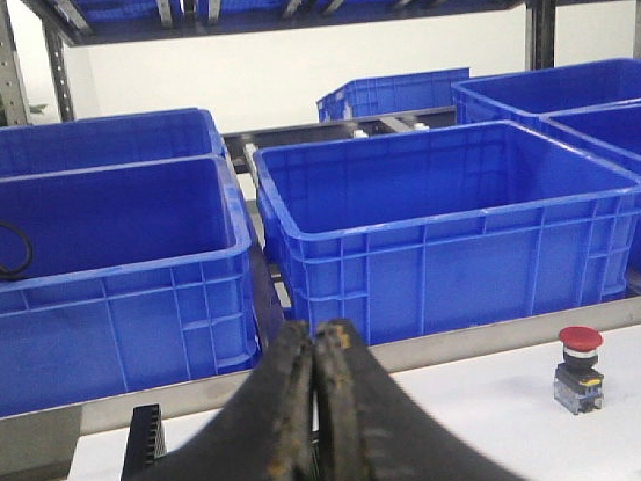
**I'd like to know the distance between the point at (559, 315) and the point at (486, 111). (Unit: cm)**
Looks like 51.2 cm.

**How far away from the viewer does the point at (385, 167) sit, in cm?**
Maybe 89.6 cm.

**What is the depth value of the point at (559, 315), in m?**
0.693 m from the camera.

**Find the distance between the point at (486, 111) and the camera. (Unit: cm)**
Somewhere near 108.1 cm.

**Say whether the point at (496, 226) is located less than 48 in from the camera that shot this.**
Yep.

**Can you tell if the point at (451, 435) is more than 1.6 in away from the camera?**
Yep.

